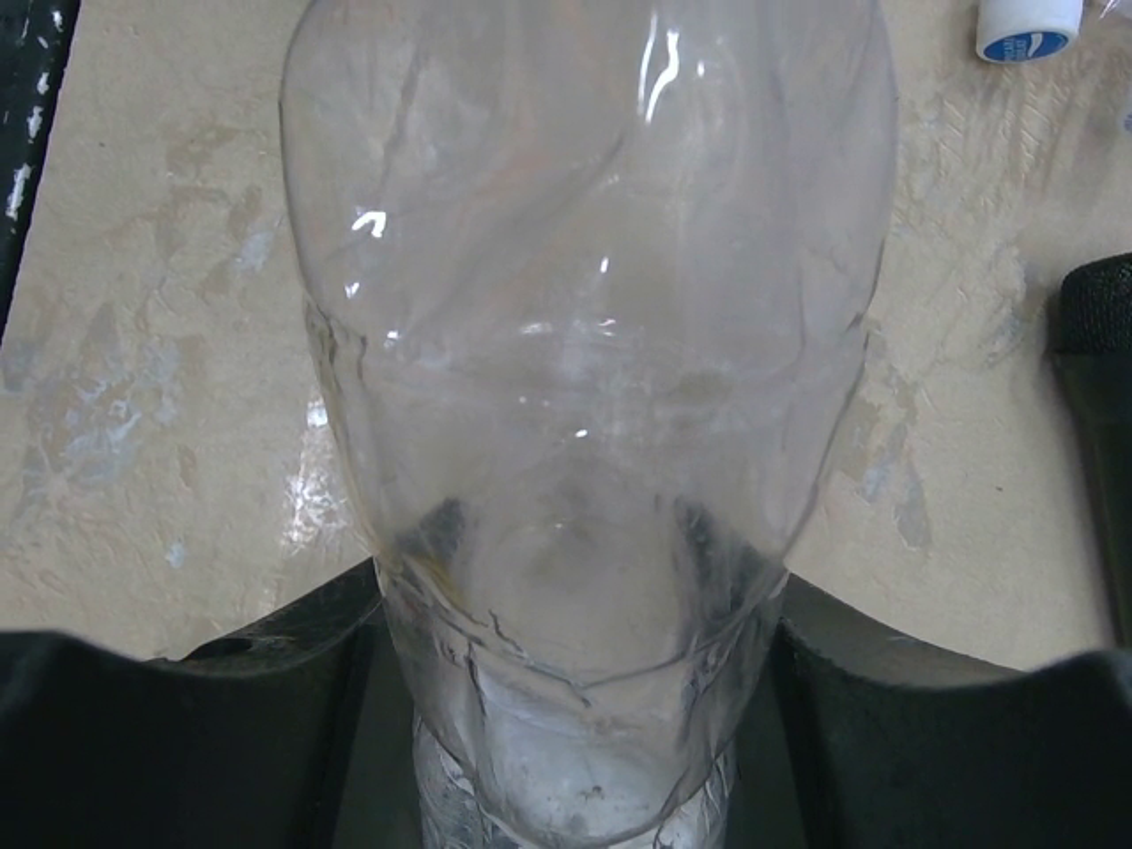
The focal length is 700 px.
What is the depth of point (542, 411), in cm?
24.9
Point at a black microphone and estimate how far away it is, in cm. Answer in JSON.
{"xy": [1090, 326], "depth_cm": 23.3}
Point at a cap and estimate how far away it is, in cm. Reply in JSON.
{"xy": [1019, 30], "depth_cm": 22.7}
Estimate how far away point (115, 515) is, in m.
0.238
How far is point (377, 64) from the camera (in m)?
0.235
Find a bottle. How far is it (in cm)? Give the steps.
Position in the image: (591, 225)
Edge pixels: (333, 424), (833, 424)
Span in the image = 833 - 333 = 500 px
Physical span ≈ 18.2 cm
Distance from the camera = focal length * physical span / span in the image = 700 * 18.2 / 500 = 25.5 cm
